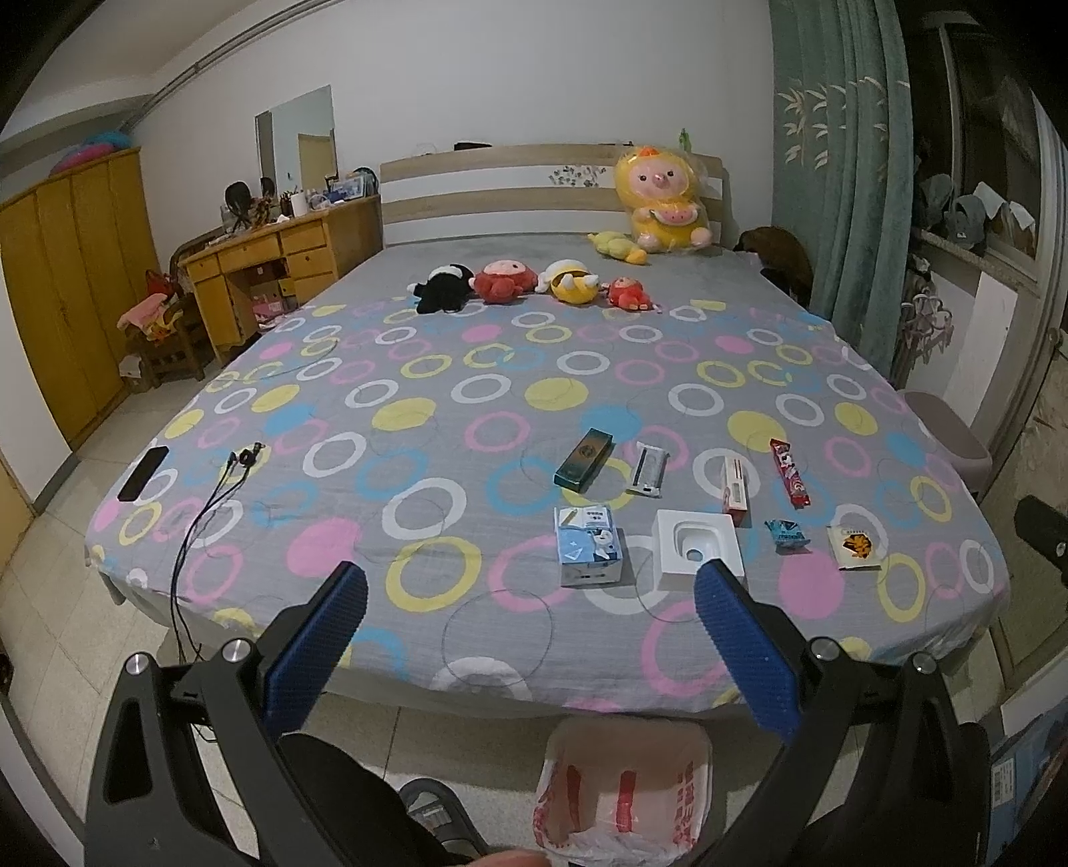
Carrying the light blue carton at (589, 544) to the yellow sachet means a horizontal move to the right in the frame.
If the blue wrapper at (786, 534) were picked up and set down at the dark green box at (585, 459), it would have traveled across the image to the left.
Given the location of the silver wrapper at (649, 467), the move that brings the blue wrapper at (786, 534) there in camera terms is 145 millimeters to the left, 77 millimeters up and 127 millimeters forward.
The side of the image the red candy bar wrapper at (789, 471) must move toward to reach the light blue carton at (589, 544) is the left.
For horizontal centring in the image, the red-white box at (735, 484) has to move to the left.
